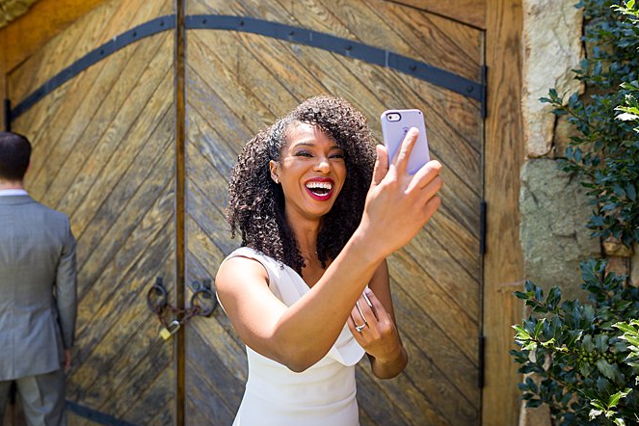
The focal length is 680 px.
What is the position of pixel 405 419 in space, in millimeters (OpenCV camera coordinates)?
(340, 820, 2745)

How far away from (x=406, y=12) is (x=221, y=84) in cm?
87

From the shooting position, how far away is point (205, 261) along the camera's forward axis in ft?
9.97

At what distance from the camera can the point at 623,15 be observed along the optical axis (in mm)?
1878

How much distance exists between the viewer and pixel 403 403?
2.74 m

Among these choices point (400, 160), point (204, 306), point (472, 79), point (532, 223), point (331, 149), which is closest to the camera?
point (400, 160)

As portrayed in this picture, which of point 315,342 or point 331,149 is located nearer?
point 315,342

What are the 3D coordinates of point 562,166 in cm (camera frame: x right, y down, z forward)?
(71, -14, 201)

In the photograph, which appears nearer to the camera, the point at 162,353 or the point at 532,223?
the point at 532,223

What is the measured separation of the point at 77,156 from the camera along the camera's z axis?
3.48 metres

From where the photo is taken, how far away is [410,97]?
2.65m

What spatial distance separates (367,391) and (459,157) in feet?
3.32

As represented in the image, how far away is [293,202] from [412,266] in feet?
3.57

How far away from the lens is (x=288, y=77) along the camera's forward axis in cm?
284

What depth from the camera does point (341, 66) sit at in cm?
275

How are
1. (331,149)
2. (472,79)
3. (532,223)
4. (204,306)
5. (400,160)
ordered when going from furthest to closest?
(204,306) > (472,79) > (532,223) > (331,149) > (400,160)

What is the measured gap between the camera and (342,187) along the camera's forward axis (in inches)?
72.8

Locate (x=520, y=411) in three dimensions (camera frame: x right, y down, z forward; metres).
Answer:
(0.72, 0.71, 2.48)

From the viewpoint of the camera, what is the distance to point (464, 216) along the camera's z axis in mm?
2623

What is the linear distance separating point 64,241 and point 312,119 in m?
1.61

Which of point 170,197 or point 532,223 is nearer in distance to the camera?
point 532,223

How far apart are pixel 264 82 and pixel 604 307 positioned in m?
1.68

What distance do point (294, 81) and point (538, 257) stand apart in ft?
4.10
